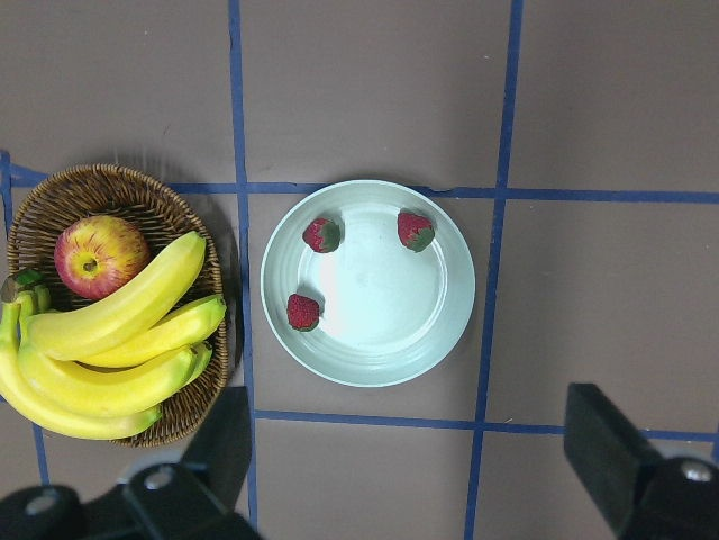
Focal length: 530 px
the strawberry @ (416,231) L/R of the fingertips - right
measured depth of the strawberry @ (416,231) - 44.9 centimeters
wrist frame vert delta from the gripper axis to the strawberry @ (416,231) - up by 1.0 centimeters
